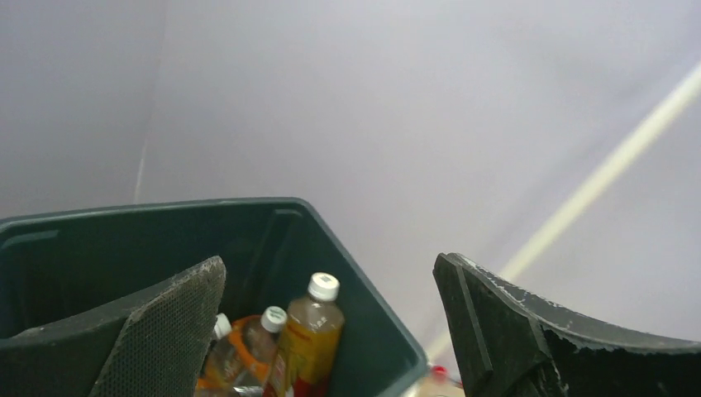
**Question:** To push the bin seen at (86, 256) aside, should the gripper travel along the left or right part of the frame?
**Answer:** Left.

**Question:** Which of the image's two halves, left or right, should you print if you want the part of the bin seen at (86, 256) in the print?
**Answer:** Left.

